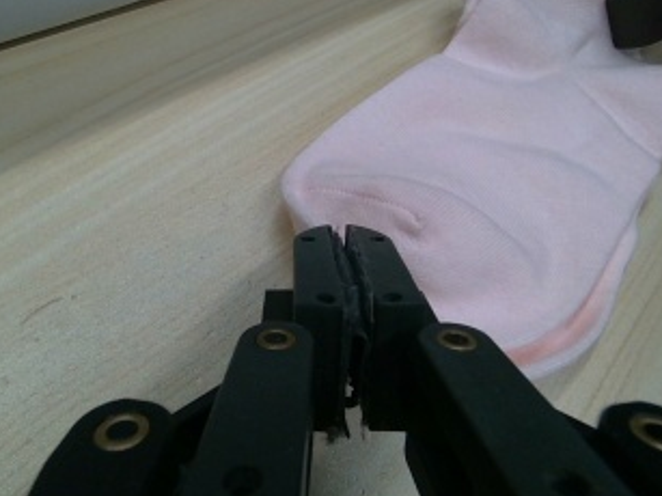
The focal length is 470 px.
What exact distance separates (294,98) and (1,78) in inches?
3.37

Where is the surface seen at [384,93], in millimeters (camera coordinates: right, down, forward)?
(17, -49, 149)

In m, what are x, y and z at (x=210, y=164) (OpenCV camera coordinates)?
(-0.034, -0.023, 0.128)

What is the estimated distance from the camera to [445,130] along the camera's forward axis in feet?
0.48

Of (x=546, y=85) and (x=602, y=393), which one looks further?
(x=546, y=85)

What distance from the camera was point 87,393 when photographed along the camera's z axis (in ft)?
0.30

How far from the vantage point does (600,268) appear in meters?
0.13

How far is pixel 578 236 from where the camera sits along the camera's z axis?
5.28 inches

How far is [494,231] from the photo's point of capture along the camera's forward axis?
0.392 feet

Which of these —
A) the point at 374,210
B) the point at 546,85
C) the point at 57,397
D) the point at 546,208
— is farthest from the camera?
the point at 546,85

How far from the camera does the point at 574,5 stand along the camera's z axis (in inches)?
7.34

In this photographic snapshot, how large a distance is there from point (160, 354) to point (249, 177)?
0.05 m

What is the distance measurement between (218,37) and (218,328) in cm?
10.5

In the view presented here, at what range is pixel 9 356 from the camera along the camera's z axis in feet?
0.30

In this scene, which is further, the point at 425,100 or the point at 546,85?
the point at 546,85

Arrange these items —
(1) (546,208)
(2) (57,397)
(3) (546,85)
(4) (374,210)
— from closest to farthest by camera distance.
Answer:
(2) (57,397) < (4) (374,210) < (1) (546,208) < (3) (546,85)

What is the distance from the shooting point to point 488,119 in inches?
6.12

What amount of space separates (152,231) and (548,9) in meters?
0.17

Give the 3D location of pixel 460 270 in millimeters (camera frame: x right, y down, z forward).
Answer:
(30, 5, 112)

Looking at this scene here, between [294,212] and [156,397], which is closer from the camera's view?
[156,397]

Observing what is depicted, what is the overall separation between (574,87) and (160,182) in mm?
150

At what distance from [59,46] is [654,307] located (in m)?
0.19

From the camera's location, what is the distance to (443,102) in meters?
0.15
